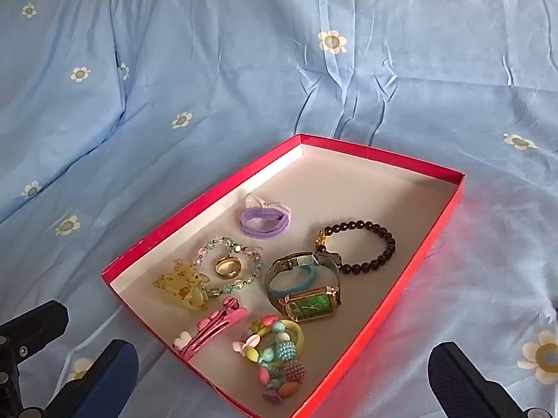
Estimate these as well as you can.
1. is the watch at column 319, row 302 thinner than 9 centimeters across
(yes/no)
yes
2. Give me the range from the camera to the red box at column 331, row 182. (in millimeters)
I'd estimate 373 millimeters.
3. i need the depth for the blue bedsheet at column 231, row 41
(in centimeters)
58.0 centimeters.
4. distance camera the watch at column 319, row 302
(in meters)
Maybe 0.233 meters.
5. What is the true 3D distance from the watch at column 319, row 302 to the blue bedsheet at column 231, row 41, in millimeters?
I'd say 559 millimeters.
